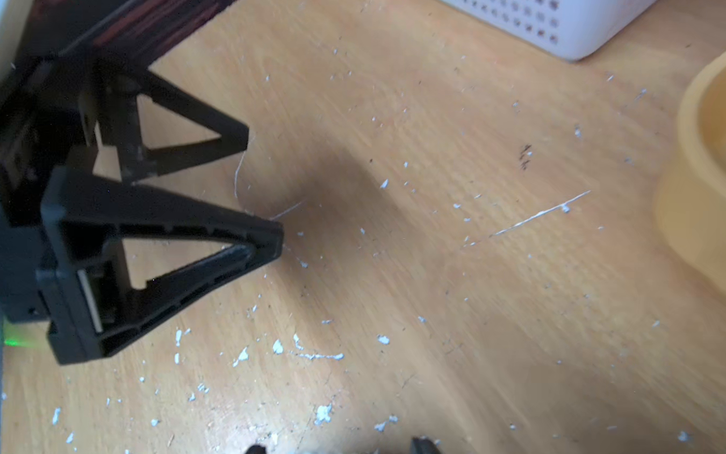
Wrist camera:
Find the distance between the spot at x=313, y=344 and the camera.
22.1 cm.

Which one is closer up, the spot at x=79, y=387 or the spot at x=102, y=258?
The spot at x=102, y=258.

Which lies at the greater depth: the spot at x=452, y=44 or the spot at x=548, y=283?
The spot at x=452, y=44.

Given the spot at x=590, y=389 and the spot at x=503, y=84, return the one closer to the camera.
The spot at x=590, y=389.

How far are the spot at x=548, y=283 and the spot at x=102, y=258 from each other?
21.0 cm.

